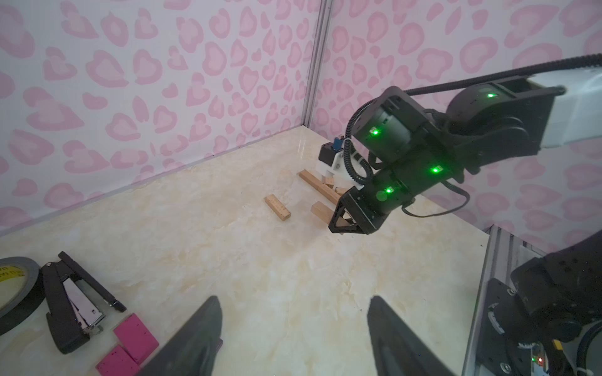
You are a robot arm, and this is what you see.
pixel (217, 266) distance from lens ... 40.6 cm
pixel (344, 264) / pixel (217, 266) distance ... 25.9 cm
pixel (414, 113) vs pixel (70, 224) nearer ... Pixel (414, 113)
